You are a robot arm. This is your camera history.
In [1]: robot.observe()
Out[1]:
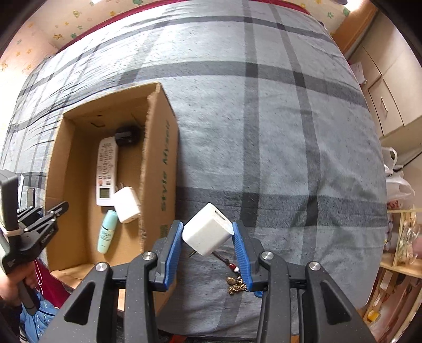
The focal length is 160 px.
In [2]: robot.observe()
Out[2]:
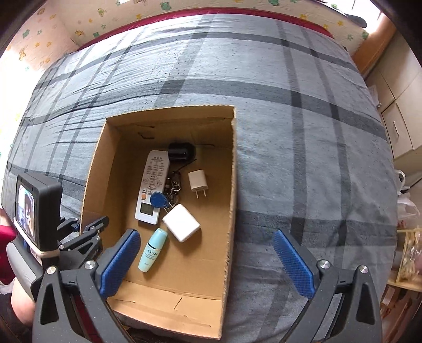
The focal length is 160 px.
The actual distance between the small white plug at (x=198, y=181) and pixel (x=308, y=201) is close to twenty centimetres.
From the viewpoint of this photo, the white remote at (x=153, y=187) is twenty-eight centimetres away.
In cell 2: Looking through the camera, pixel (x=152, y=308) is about eighteen centimetres away.
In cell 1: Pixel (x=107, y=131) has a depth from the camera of twenty-eight centimetres.
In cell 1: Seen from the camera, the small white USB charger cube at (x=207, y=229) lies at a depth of eleven centimetres.
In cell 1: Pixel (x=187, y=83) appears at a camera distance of thirty centimetres.
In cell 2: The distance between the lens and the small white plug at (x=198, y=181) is twenty-seven centimetres.
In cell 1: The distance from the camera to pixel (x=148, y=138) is sixteen centimetres.
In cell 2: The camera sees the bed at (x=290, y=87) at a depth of thirty-two centimetres.
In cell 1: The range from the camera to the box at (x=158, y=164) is nineteen centimetres.
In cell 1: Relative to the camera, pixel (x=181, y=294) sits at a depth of twenty-three centimetres.
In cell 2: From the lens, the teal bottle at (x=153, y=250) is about twenty-four centimetres away.
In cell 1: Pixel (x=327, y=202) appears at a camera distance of twenty-three centimetres.
